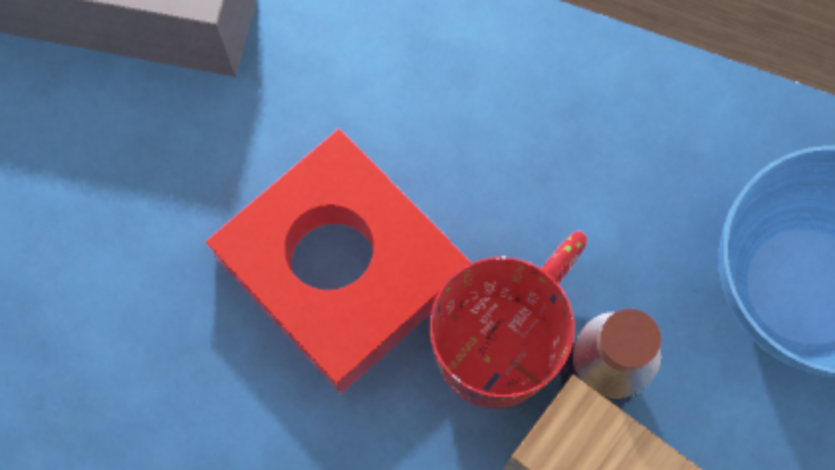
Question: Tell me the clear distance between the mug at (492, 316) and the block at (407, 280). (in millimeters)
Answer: 7

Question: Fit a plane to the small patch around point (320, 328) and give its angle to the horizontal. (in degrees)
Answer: 0

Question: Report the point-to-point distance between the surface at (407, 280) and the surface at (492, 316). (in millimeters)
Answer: 60

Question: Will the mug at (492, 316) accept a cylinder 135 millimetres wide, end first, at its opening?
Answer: no

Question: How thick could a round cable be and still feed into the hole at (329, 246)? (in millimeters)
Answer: 53

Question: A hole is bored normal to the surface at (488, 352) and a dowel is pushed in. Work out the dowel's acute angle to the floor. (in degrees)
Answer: 90

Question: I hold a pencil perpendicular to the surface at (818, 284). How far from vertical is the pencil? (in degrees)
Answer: 0

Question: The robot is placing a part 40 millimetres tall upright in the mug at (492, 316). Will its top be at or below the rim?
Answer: yes

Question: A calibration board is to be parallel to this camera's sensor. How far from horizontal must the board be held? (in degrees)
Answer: 19

